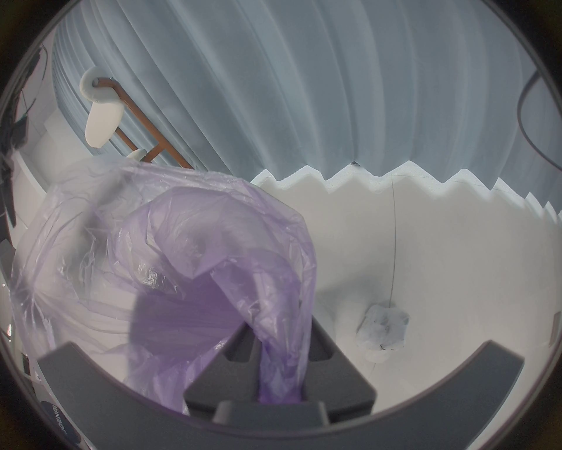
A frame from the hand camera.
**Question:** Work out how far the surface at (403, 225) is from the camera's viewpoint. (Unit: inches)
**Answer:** ~13.0 inches

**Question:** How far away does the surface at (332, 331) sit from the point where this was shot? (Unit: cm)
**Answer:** ~27.0 centimetres

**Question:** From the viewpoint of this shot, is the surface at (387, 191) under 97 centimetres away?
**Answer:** Yes

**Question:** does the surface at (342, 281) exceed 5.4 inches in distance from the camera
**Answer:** Yes

